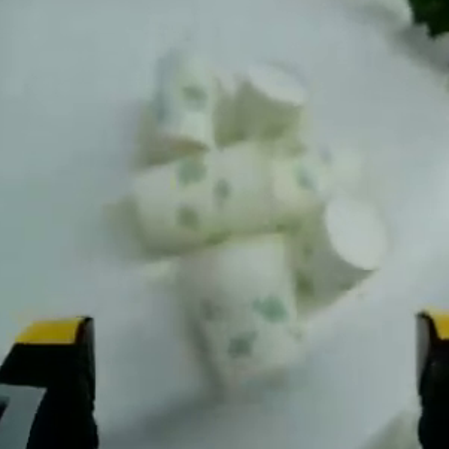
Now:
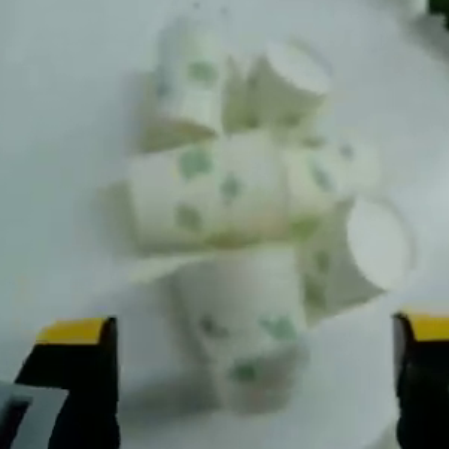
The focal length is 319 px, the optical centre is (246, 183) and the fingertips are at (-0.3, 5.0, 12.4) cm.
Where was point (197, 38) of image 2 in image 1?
[189, 65]
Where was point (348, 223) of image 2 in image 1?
[326, 214]
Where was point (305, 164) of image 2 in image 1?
[289, 170]
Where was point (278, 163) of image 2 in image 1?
[264, 169]
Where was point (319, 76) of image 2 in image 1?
[296, 89]
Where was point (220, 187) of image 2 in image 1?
[213, 191]
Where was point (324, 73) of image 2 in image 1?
[300, 86]
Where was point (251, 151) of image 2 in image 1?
[240, 160]
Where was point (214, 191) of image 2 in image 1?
[208, 196]
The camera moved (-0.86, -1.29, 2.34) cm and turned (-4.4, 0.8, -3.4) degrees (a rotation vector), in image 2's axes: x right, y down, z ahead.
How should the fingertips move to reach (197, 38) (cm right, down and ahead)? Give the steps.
In image 1: (189, 65)
Lens distortion: too large to triangulate
Depth by eye ≈ 20.2 cm
Right of the camera ≈ -3.4 cm
Down from the camera ≈ -10.0 cm
From the fingertips = (right, down, depth) - fingertips = (-3.4, -10.0, 20.2) - (-0.3, 5.0, 12.4) = (-3.1, -15.0, 7.8) cm
Between the fingers? no
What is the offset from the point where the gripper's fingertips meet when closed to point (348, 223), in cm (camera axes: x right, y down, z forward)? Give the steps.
In image 1: (326, 214)
Lens distortion: small
Without the rotation = (326, 214) rotated by (4.4, -0.8, 3.4) degrees = (320, 194)
Shift in y = 194 - 223 = -29 px
Pixels from centre = 194 - 183 = 11 px
Depth = (focal length * move down - pixels from centre * move ahead) / shift = (319 * (-1.29) - 11 * 2.34) / (-29) = (-411.51 - 25.74) / (-29) = -437.25 / (-29) = 15.1 cm
Right of the camera ≈ 5.0 cm
Down from the camera ≈ 2.0 cm
From the fingertips = (right, down, depth) - fingertips = (5.0, 2.0, 15.1) - (-0.3, 5.0, 12.4) = (5.3, -3.0, 2.7) cm
Between the fingers? no
